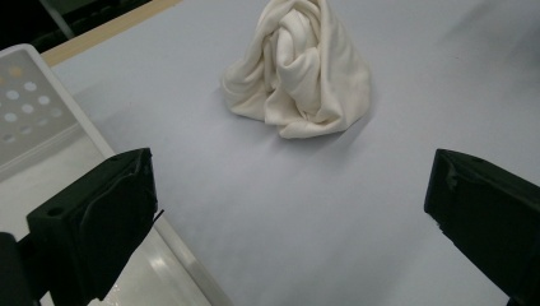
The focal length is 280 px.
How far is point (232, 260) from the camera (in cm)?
18.9
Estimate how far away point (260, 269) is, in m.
0.18
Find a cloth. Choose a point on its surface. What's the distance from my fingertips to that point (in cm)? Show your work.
Where the fingertips would meet: at (294, 158), depth ≈ 11.2 cm
Cloth: at (299, 70), depth ≈ 20.3 cm
Forward = object depth - fingertip depth = 20.3 - 11.2 = 9.1 cm
Right of the fingertips ≈ 1.2 cm
Down from the fingertips ≈ -6.2 cm
Straight-line distance = sqrt(forward^2 + right^2 + down^2) = sqrt(9.1^2 + 1.2^2 + (-6.2)^2) = 11.1 cm
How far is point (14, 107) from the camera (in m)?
0.24
